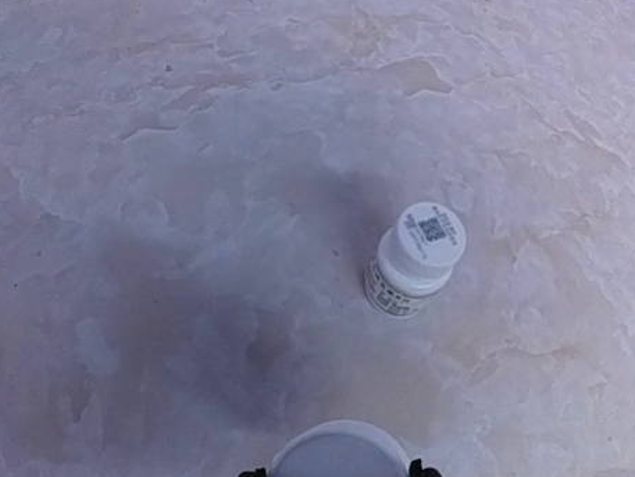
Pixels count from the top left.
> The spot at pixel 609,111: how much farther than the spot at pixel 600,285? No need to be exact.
Estimated 6 centimetres.
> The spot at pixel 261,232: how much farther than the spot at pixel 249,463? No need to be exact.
Estimated 4 centimetres.
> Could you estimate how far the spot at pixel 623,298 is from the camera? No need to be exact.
22 centimetres or so.
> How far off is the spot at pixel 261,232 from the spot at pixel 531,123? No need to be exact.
Roughly 17 centimetres.
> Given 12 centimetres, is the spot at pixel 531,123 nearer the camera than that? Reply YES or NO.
NO
